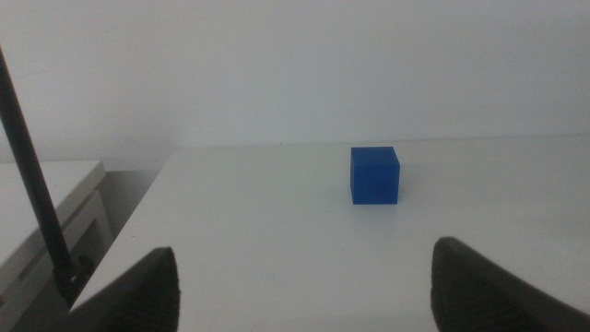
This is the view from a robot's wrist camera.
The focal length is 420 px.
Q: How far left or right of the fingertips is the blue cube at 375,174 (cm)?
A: 8.6 cm right
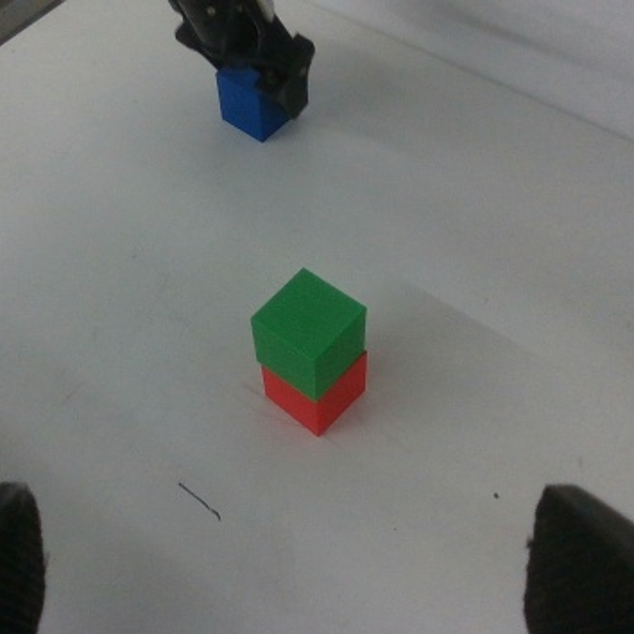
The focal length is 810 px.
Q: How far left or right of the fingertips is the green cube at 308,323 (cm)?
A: 3.2 cm right
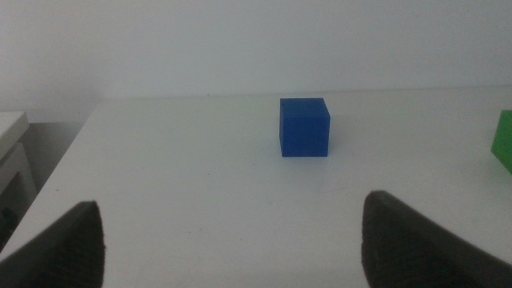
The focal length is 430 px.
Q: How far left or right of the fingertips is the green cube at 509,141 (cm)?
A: 28.6 cm right
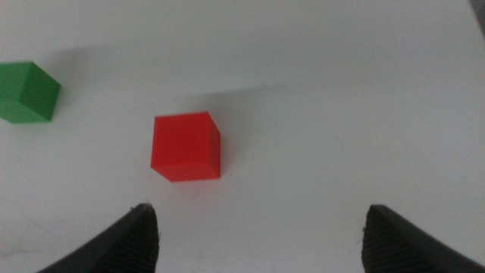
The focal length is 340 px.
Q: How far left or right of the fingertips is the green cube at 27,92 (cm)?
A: 23.3 cm left
